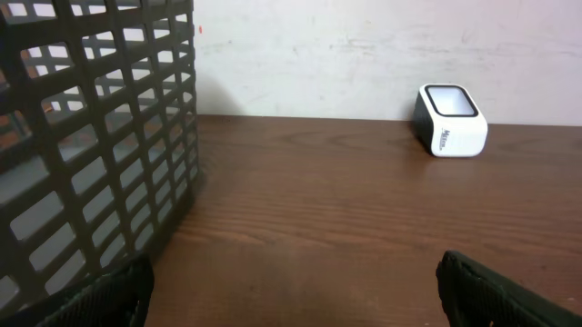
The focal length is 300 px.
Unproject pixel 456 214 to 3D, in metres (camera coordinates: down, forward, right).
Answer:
(0.063, 0.365, 0.203)

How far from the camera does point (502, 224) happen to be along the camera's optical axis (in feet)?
1.15

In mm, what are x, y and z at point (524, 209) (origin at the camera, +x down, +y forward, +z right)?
(58, 375, 297)

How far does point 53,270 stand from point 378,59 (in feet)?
1.76

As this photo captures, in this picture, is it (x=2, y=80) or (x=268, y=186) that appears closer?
(x=2, y=80)

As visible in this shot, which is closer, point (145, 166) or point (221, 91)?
point (145, 166)

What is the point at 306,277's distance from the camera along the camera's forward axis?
0.944ft

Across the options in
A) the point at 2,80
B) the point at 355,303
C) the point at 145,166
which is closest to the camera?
the point at 2,80

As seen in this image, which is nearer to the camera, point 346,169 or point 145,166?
point 145,166

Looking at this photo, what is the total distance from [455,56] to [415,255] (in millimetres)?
400

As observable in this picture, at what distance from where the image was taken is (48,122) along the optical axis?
0.14 metres

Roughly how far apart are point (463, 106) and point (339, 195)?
0.26 meters

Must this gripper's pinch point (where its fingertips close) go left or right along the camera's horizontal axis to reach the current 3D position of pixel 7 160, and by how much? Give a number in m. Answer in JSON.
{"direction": "left", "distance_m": 0.124}

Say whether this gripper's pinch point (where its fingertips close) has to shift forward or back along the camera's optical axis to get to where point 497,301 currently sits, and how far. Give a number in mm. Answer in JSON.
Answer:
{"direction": "back", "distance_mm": 30}

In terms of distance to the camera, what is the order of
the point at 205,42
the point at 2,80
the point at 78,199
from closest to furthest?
1. the point at 2,80
2. the point at 78,199
3. the point at 205,42

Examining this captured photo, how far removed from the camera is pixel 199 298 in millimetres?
267

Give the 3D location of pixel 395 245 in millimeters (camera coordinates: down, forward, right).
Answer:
(90, 323, 112)

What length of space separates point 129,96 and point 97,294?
0.17m

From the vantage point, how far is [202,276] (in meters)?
0.29

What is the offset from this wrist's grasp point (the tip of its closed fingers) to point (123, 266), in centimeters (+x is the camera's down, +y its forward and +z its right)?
(-0.5, -1.2, -4.7)

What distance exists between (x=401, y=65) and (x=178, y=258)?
48.5cm

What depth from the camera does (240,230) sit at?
0.34 m

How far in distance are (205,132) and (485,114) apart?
1.812 ft

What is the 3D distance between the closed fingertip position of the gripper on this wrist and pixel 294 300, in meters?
0.19

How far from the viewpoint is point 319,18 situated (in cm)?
50.4

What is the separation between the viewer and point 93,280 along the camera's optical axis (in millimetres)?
74

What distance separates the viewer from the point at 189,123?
31.2cm
